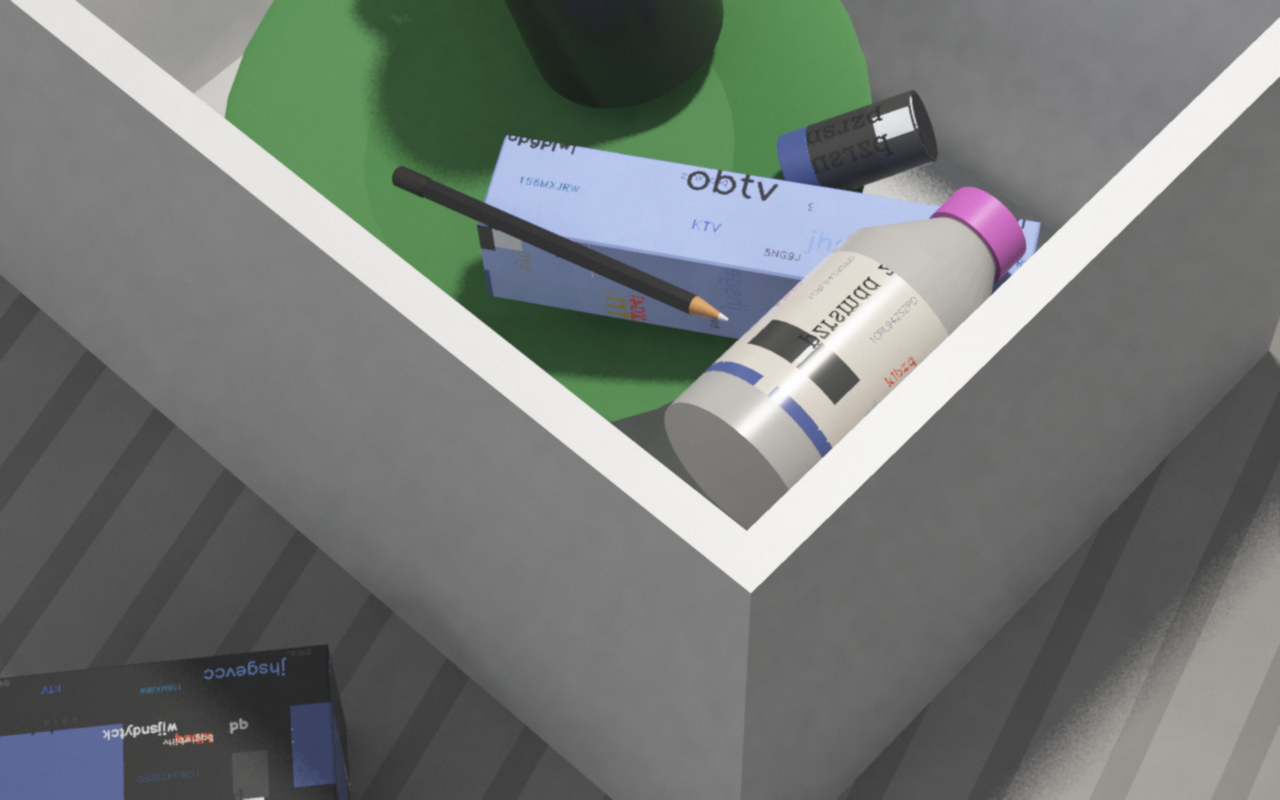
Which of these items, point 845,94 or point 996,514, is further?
point 845,94

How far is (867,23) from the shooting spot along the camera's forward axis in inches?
42.36

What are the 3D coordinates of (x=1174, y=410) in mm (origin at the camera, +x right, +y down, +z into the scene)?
(190, 4, 994)

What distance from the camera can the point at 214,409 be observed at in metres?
0.991

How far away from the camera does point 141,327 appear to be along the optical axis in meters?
0.989

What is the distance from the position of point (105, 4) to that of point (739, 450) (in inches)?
13.46

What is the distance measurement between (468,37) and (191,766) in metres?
0.300

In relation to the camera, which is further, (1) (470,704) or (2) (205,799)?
(1) (470,704)

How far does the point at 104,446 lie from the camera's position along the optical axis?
3.392 feet

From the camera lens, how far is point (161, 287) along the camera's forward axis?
94.3cm

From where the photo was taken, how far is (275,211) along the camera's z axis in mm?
819

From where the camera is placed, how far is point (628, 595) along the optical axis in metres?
0.817

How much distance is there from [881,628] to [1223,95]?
0.633 feet

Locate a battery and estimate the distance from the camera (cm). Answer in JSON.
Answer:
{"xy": [860, 145], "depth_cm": 95.8}

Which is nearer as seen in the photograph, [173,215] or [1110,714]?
[173,215]

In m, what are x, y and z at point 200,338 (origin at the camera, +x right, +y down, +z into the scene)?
(-0.149, -0.021, 0.949)

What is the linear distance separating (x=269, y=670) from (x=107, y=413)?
0.559 feet

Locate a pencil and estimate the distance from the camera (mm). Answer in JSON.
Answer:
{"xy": [553, 243], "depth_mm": 917}

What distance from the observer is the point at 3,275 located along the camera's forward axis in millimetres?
1073
